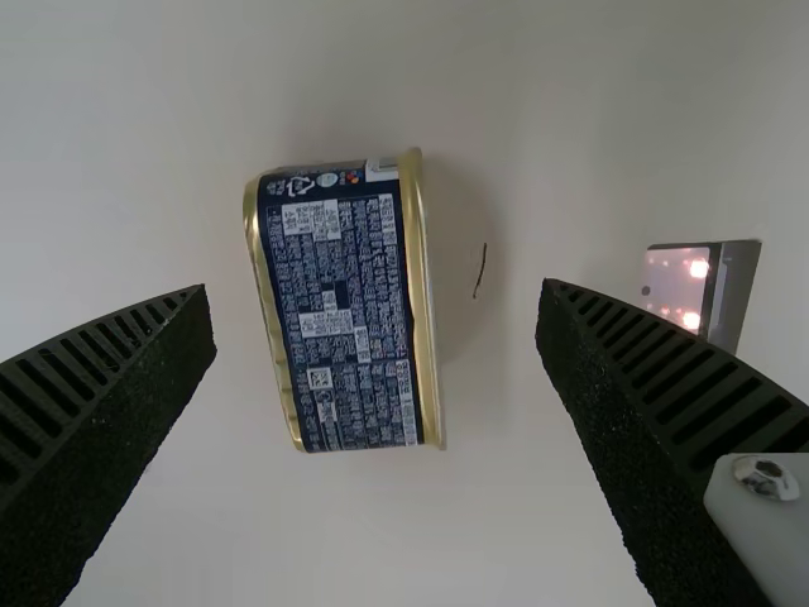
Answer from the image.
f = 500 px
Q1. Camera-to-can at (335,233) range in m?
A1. 0.132 meters

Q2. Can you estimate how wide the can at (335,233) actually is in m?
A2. 0.048 meters

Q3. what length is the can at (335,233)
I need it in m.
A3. 0.088 meters

